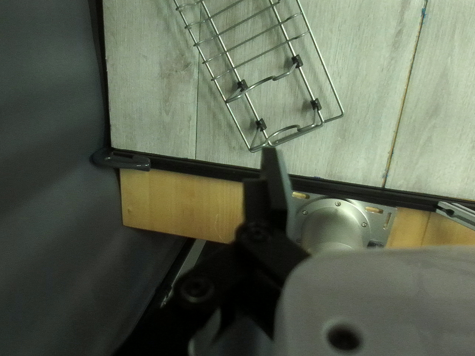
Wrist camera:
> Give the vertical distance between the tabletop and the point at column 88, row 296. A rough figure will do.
Its height is 15 centimetres.
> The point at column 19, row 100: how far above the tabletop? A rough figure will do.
It's 18 centimetres up.
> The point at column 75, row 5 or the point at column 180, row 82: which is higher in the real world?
It's the point at column 75, row 5.
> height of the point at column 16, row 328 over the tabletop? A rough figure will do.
It's 29 centimetres up.
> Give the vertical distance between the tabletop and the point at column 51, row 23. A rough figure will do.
Its height is 9 centimetres.
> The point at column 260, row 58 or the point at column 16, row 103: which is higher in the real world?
The point at column 16, row 103 is higher.
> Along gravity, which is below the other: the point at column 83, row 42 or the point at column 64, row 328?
The point at column 83, row 42 is lower.
